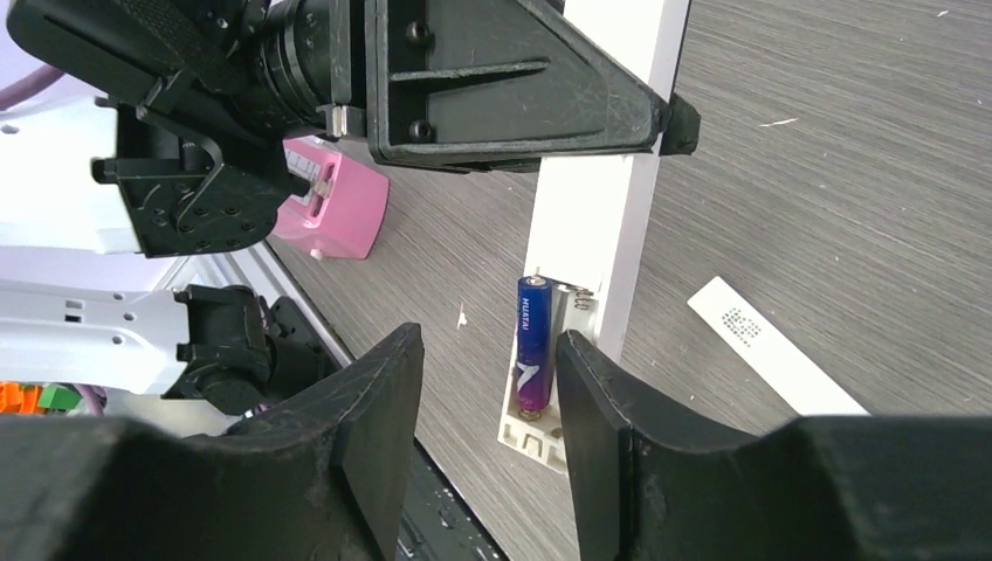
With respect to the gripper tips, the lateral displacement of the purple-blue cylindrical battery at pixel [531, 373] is 13 millimetres right.
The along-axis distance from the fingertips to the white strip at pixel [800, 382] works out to 70 millimetres.
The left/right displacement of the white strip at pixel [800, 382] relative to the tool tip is 192 millimetres right.
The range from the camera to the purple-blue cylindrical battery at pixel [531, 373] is 154 millimetres.
